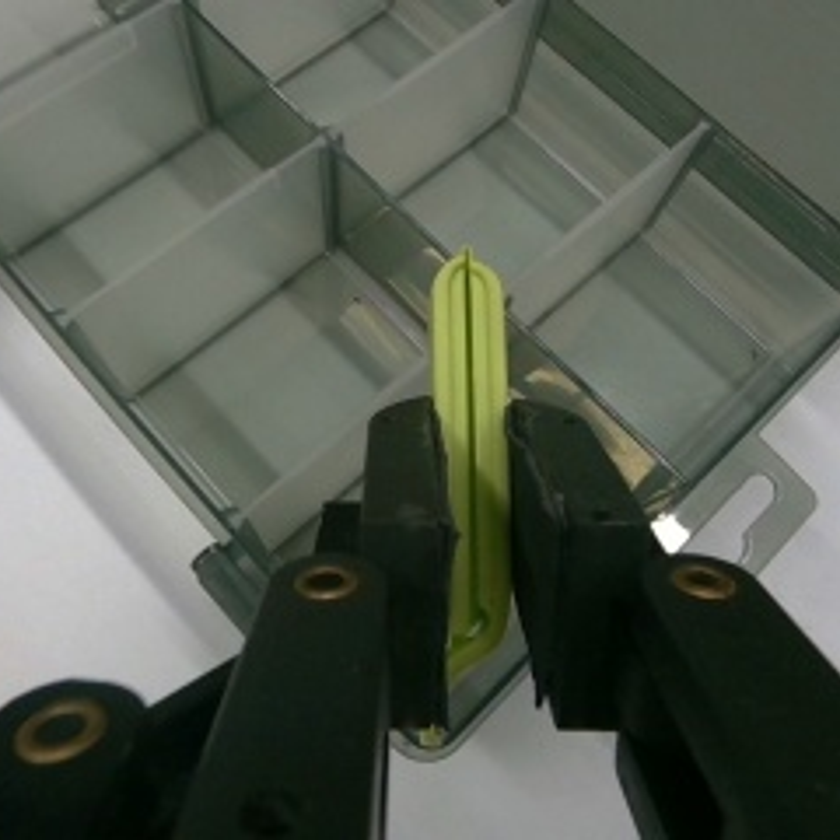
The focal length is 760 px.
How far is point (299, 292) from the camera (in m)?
0.185
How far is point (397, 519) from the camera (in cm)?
7.2
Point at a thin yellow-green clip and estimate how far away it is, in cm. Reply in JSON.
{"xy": [467, 337], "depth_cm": 9.0}
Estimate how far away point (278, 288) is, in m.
0.185
